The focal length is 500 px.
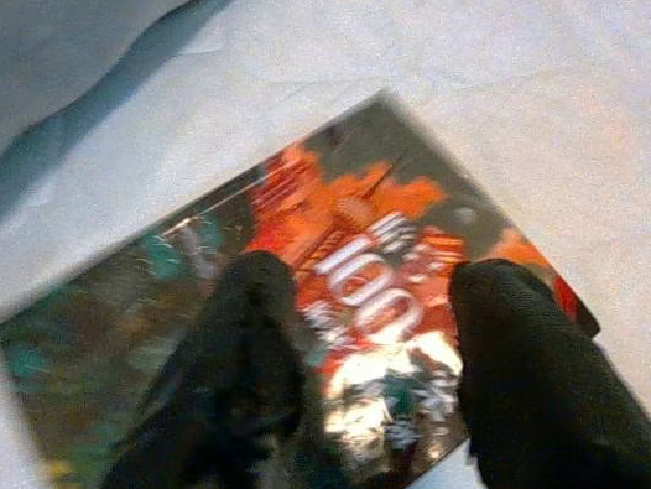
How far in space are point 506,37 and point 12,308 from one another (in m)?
0.328

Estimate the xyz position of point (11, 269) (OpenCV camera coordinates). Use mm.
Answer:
(-142, 11, 233)

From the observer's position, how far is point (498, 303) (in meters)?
0.080

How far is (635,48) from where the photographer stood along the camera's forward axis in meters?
0.339

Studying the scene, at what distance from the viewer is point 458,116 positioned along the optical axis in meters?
0.294

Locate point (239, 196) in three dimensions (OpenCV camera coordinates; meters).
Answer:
(-0.042, -0.024, 0.247)

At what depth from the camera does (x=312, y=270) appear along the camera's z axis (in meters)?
0.221

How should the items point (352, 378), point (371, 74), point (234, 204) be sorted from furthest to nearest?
1. point (371, 74)
2. point (234, 204)
3. point (352, 378)

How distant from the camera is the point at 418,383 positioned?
19.4cm

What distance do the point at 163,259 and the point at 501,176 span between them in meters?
0.179

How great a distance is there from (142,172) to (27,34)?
0.080m

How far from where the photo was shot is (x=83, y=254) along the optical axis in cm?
23.8

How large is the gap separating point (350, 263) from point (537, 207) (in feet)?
0.369

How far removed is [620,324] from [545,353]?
0.657 feet

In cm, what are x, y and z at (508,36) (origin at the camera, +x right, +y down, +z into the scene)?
(12.4, -14.1, 33.8)

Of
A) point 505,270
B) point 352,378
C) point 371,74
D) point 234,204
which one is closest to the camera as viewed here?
point 505,270

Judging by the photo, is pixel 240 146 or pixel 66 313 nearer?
pixel 66 313

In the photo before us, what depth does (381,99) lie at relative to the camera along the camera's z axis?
0.298 m

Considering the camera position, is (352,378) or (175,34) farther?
(175,34)

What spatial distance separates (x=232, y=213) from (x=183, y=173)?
0.137ft

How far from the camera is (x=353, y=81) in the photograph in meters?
0.304

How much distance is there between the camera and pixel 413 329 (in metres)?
0.205

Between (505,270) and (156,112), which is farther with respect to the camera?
(156,112)
